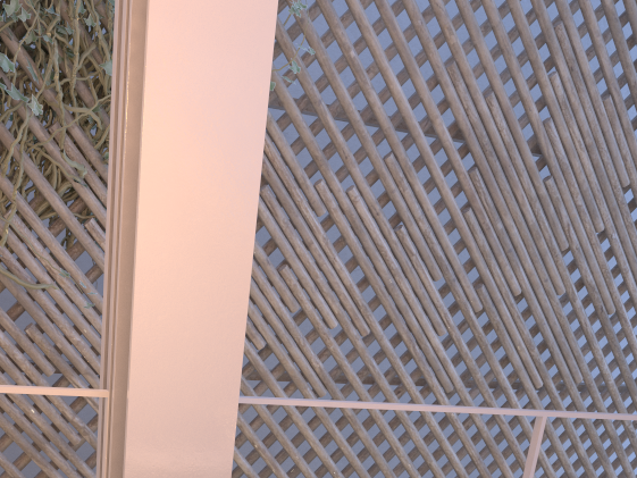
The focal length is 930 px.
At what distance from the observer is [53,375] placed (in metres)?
4.09

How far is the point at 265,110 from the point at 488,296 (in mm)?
2381

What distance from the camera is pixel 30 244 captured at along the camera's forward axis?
8.26 feet

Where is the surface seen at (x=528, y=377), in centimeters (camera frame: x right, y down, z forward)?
(78, 49, 366)

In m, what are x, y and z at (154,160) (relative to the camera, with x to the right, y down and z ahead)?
(-0.19, -0.08, 1.20)

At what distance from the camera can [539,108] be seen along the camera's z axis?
3633mm

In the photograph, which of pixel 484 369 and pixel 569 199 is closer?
pixel 569 199

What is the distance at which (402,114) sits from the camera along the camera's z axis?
3.30m

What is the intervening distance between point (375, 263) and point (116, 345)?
2.06 metres

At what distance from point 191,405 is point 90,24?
1.69m

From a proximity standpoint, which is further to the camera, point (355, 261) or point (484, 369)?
point (484, 369)

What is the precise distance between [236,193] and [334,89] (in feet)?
6.42

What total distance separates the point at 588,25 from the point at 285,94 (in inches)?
44.7

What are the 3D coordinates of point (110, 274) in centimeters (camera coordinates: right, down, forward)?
(-27, 4, 132)

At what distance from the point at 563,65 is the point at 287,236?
1.11m

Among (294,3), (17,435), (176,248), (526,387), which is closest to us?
(176,248)

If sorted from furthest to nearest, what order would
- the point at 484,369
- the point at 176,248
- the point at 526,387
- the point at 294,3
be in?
the point at 484,369 → the point at 526,387 → the point at 294,3 → the point at 176,248

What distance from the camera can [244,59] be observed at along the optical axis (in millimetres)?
1245

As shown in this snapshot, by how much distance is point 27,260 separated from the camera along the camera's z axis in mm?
2685

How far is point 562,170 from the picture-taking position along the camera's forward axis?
365cm

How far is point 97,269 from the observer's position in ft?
9.34

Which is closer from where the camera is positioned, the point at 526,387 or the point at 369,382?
the point at 369,382

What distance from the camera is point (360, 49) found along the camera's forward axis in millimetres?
3262
